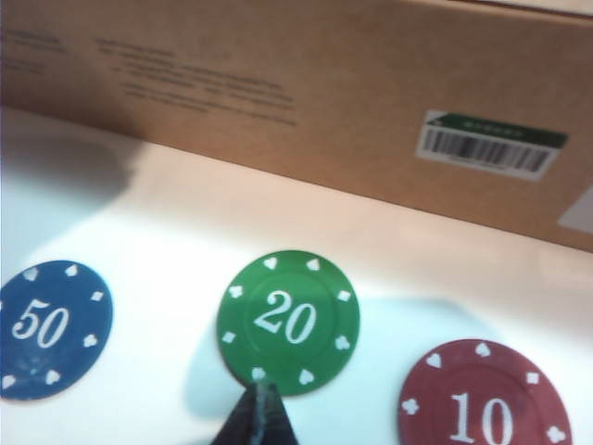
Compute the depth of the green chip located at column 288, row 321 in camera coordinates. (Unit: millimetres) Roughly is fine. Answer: 113
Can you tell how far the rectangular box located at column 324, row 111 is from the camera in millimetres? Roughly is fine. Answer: 101
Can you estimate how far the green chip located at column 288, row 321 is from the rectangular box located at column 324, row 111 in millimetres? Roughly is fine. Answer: 55
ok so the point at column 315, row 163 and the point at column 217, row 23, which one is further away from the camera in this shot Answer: point at column 315, row 163
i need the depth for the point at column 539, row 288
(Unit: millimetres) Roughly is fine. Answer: 112
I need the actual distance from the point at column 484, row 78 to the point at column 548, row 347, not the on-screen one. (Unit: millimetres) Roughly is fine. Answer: 70
